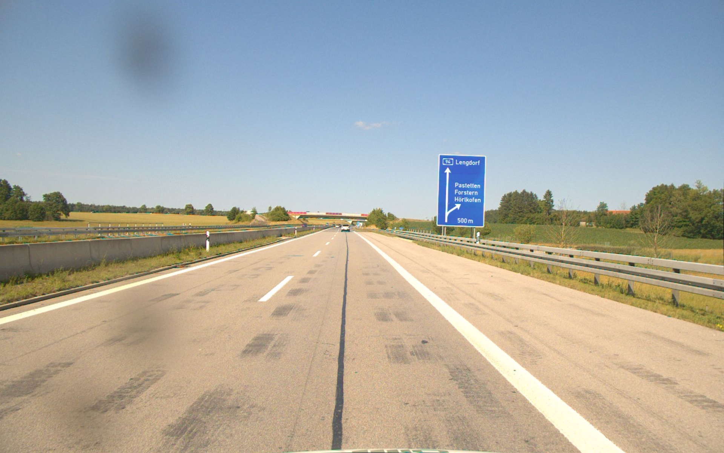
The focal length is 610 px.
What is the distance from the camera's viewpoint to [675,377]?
6.39 metres

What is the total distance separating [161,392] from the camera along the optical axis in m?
5.72

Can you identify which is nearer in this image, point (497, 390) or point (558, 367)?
point (497, 390)

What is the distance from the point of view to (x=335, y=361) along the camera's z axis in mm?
7165

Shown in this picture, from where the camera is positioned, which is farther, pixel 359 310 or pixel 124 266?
pixel 124 266

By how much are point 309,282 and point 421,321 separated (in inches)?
287

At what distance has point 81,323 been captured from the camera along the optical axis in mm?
9708

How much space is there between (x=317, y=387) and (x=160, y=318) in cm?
530

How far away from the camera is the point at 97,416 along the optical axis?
4.96 m

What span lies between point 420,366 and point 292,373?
1.46 metres

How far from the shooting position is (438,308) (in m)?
11.6

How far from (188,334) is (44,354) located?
1.93 meters

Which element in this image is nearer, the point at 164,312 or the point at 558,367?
the point at 558,367

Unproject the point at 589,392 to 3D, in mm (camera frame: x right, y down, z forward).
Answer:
(2125, 1547, 5850)

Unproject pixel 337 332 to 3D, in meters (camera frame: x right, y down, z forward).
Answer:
(-0.44, 1.53, 8.93)

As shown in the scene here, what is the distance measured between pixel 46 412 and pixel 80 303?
24.9 feet

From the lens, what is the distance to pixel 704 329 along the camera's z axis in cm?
943

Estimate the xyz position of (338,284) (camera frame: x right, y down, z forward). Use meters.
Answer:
(-0.80, 1.57, 16.40)

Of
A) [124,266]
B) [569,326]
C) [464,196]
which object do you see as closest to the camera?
[569,326]

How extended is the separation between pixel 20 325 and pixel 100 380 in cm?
422

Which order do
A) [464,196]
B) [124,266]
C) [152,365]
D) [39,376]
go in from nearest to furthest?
[39,376] → [152,365] → [124,266] → [464,196]

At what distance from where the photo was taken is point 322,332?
885cm

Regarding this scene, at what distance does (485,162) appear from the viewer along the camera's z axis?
50.2 meters
